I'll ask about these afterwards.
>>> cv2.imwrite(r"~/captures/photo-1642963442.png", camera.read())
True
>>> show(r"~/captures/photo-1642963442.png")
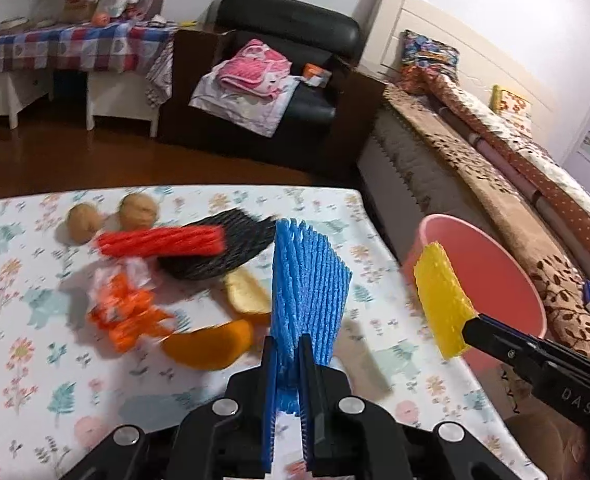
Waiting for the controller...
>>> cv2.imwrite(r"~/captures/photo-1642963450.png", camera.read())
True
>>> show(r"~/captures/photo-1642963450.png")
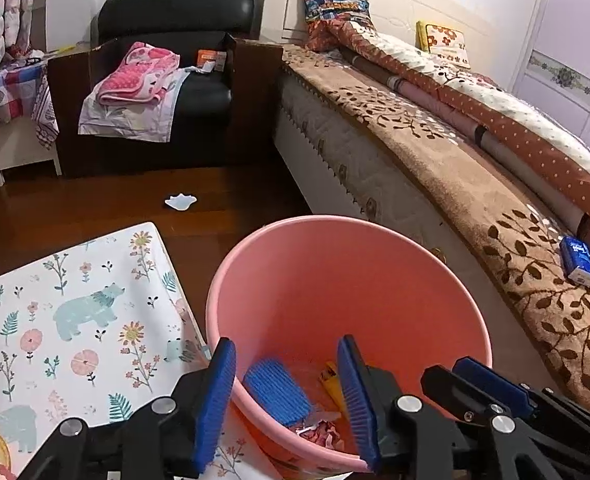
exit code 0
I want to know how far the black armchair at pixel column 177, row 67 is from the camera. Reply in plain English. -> Maybe 1.164 m.
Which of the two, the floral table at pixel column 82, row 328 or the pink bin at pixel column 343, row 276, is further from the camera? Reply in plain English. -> The pink bin sits farther back.
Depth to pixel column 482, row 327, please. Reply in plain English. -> 0.227 m from the camera.
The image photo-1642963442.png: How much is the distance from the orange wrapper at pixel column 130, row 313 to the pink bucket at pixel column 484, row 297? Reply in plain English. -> Estimated: 0.485 m.
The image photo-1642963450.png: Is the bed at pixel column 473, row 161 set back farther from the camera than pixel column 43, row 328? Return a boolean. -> true
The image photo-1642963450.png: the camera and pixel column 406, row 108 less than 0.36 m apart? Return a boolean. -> false
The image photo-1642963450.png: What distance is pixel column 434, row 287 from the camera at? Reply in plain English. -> The camera is 0.282 m from pixel column 434, row 287.
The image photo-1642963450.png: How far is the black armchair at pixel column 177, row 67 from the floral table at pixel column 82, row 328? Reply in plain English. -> Looks like 1.299 m.
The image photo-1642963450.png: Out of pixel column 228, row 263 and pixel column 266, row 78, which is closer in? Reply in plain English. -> Pixel column 228, row 263 is in front.
